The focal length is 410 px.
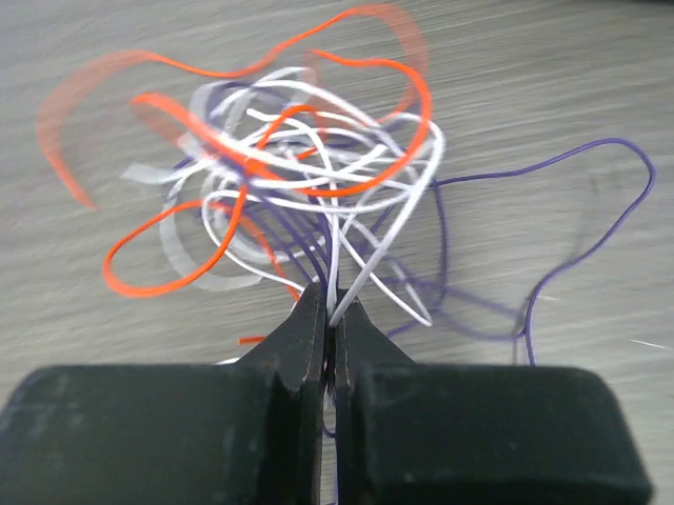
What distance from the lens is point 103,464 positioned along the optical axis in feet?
0.097

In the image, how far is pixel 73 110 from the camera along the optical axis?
0.242 metres

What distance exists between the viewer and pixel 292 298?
0.206 meters

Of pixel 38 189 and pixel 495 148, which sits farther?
pixel 38 189

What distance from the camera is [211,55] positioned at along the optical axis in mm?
240

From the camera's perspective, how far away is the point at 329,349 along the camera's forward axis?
10.5 cm

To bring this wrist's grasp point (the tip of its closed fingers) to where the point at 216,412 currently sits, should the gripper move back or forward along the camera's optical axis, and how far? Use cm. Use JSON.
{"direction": "back", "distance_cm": 11.8}

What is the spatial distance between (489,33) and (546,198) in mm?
98

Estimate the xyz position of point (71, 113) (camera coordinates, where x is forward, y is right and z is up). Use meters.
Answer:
(0.242, -0.159, 0.082)

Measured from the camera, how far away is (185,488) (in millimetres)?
28

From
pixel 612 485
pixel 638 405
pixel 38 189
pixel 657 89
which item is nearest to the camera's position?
pixel 612 485

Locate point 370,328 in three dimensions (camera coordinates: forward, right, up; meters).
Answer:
(0.104, 0.008, -0.019)

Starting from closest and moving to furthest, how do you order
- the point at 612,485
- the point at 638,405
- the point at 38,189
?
the point at 612,485 → the point at 638,405 → the point at 38,189

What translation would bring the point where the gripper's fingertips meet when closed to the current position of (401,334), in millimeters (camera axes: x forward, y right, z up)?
(48, 33, -21)

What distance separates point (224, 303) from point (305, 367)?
14.0 centimetres

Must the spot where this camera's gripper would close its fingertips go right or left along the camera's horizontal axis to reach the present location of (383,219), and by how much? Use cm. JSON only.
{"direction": "right", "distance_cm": 2.4}

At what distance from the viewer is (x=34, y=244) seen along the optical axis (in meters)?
0.227

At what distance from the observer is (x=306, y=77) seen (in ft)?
0.753

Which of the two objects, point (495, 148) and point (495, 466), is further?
point (495, 148)

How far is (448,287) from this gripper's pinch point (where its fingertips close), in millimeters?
75

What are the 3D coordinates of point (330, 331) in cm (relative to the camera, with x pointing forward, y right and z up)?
(10.5, -0.2, -2.0)

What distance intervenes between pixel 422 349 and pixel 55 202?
0.217m

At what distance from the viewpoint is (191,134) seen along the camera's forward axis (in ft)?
0.754

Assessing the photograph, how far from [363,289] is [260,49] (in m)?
0.151

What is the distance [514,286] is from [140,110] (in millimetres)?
225

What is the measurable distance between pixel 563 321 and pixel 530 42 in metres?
0.148

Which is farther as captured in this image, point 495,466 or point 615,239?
point 615,239
